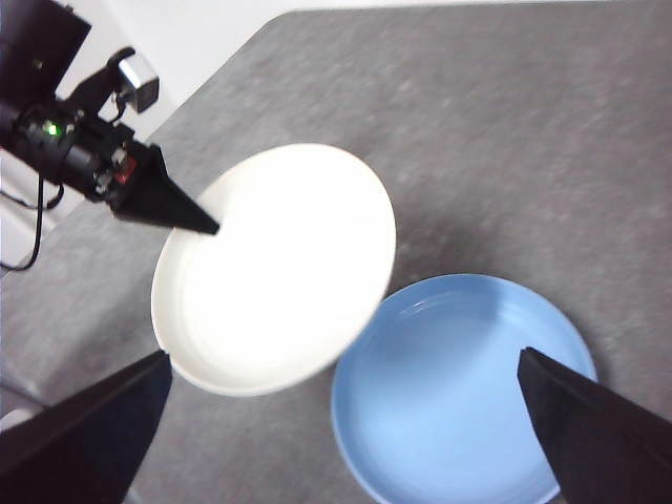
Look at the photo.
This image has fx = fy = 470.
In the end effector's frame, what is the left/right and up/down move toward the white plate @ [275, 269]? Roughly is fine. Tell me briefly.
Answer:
Shift 5 centimetres left and 7 centimetres down.
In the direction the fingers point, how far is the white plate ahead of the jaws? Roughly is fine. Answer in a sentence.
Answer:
Depth-wise, along the approach, the white plate lies in front of the fingers by 23 centimetres.
